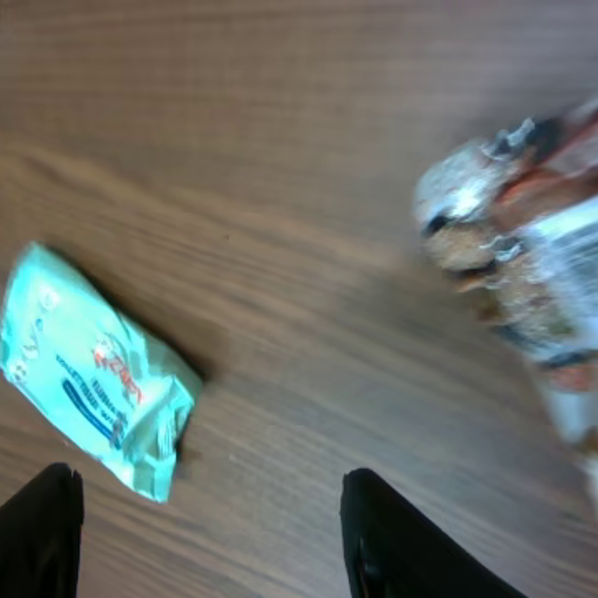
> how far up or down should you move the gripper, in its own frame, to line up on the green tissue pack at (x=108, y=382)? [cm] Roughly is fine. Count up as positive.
-7
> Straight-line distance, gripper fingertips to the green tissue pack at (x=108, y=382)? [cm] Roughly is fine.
16
